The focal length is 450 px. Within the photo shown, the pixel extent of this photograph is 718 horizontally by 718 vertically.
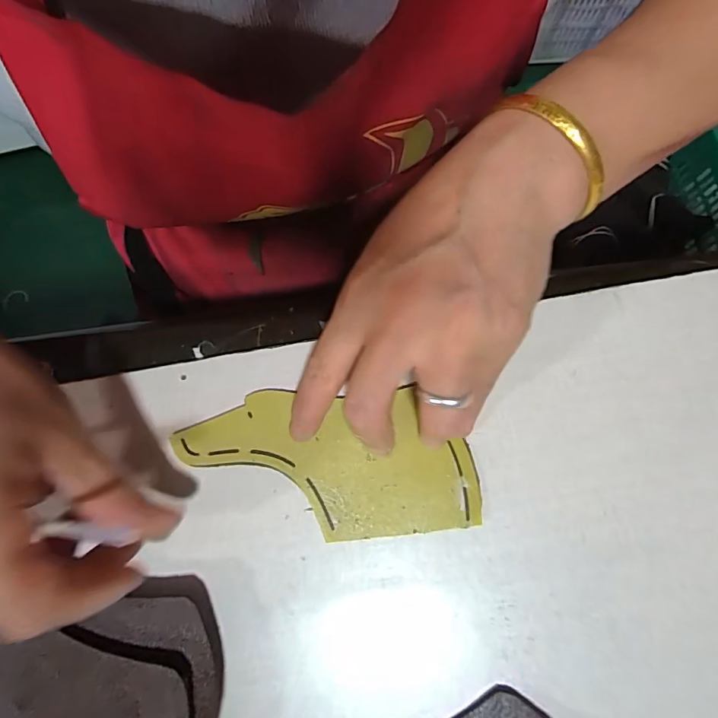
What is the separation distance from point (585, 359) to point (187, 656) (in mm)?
244

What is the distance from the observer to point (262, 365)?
24.4 cm

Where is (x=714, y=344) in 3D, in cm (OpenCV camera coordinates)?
(19.4, -0.8, 24.5)

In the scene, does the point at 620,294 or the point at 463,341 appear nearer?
the point at 463,341

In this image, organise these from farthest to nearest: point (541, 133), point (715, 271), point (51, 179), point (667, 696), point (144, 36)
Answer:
point (51, 179) > point (715, 271) > point (667, 696) > point (541, 133) > point (144, 36)

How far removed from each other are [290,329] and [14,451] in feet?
0.44

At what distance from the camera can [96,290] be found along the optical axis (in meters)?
1.16

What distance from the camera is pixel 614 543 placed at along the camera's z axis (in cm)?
22.1

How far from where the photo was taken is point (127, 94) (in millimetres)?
148

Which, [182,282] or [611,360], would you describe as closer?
[611,360]

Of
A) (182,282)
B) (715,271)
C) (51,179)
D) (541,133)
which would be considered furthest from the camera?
(51,179)

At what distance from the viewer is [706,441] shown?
23.2cm

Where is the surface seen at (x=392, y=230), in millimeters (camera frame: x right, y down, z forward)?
(14, -54, 188)

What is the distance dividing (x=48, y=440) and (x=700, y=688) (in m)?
0.31

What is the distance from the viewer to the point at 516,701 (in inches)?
8.23

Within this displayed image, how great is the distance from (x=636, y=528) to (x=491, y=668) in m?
0.10

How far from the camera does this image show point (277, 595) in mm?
222

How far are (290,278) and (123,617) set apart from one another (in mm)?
221

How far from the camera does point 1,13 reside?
138 millimetres

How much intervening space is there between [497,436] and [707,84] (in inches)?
7.32

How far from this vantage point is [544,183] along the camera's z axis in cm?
17.7

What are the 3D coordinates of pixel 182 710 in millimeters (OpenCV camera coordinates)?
(-76, 152, 194)

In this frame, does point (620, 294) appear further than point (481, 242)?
Yes
